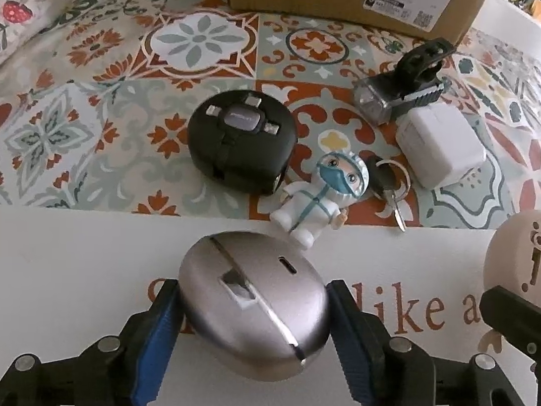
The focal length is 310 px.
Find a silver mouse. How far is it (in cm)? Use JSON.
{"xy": [250, 294], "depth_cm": 9.5}
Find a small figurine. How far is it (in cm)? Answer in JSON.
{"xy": [319, 204], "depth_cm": 13.0}
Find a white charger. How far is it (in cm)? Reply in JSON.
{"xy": [437, 141], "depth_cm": 13.9}
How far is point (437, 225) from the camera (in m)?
0.15
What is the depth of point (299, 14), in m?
0.23
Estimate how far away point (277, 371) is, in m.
0.09
